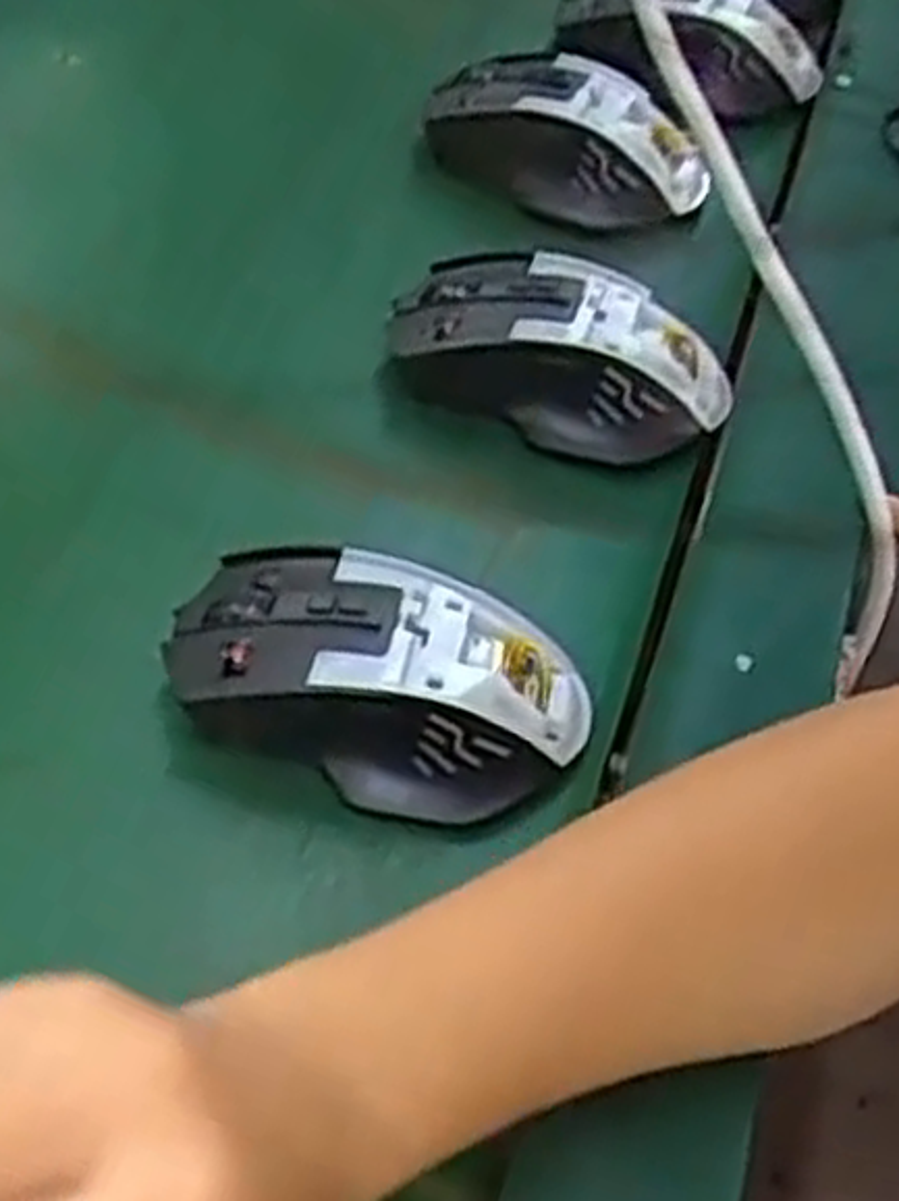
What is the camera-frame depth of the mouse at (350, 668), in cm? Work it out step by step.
Opposite edges: (199, 590), (567, 771)
True span across the line of sight ≈ 11.2 cm
Apparent span = √((567 − 199)² + (771 − 590)²) = 410 px
Focal length ≈ 1530 px
Distance from the camera = focal length × true span / apparent span = 1530 × 11.2 / 410 = 41.8 cm
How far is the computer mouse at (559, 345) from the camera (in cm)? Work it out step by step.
Opposite edges: (406, 291), (722, 425)
True span across the line of sight ≈ 11.5 cm
Apparent span = √((722 − 406)² + (425 − 291)²) = 343 px
Distance from the camera = focal length × true span / apparent span = 1530 × 11.5 / 343 = 51.3 cm
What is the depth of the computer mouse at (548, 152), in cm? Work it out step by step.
Opposite edges: (442, 81), (699, 211)
True span across the line of sight ≈ 10.9 cm
Apparent span = √((699 − 442)² + (211 − 81)²) = 288 px
Distance from the camera = focal length × true span / apparent span = 1530 × 10.9 / 288 = 57.9 cm
